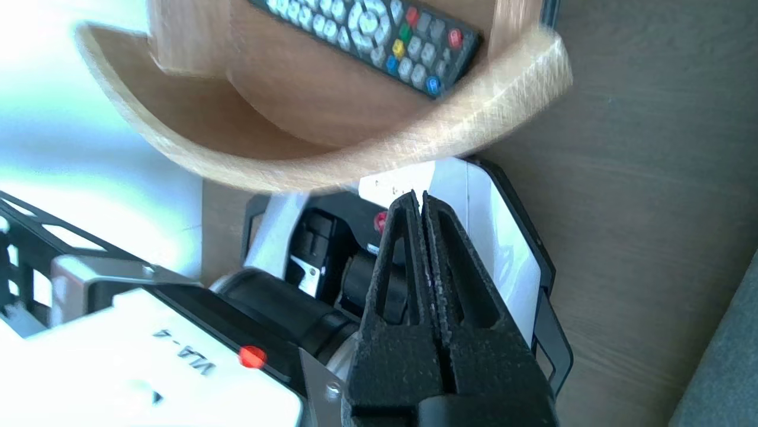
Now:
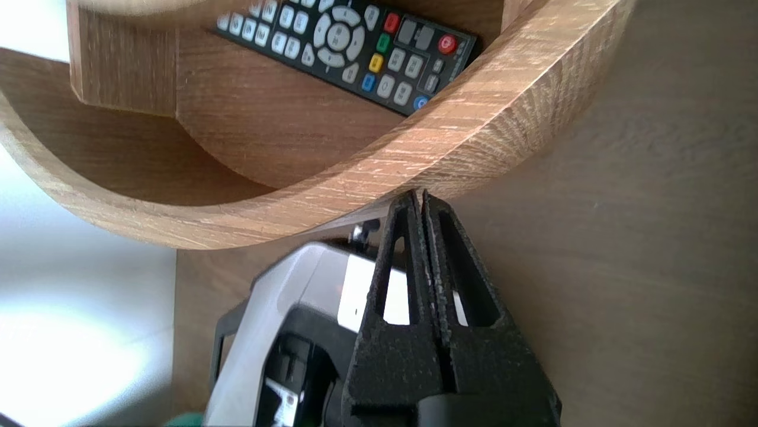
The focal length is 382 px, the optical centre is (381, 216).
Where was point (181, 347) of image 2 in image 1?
[209, 244]
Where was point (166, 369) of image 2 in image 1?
[196, 262]
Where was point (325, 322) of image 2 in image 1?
[347, 196]
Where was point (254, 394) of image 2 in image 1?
[281, 266]
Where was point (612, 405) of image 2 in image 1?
[602, 289]
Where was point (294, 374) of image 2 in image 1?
[317, 249]
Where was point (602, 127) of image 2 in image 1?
[625, 20]
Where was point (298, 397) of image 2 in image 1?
[320, 270]
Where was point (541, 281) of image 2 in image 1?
[548, 177]
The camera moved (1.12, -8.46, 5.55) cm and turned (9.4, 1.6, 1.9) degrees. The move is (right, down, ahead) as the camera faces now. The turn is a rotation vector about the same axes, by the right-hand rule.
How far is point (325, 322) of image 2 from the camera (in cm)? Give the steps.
Match in image 1: (347, 196)
Lens distortion: small
With the camera's turn undone = (347, 196) rotated by (-9.4, -1.6, -1.9) degrees = (336, 260)
Disparity in y = 260 − 322 = -62 px
Pixels from centre = 260 − 216 = 44 px
Depth = (focal length × move down − pixels from centre × move ahead) ÷ disparity = (382 × (-8.46) − 44 × 5.55) ÷ (-62) = (-3231.72 − 244.2) ÷ (-62) = -3475.92 ÷ (-62) = 56.1 cm
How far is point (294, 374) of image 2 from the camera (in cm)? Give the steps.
Match in image 1: (317, 249)
Lens distortion: small
With the camera's turn undone = (317, 249) rotated by (-9.4, -1.6, -1.9) degrees = (306, 316)
Disparity in y = 316 − 374 = -58 px
Pixels from centre = 316 − 216 = 100 px
Depth = (focal length × move down − pixels from centre × move ahead) ÷ disparity = (382 × (-8.46) − 100 × 5.55) ÷ (-58) = (-3231.72 − 555) ÷ (-58) = -3786.72 ÷ (-58) = 65.3 cm
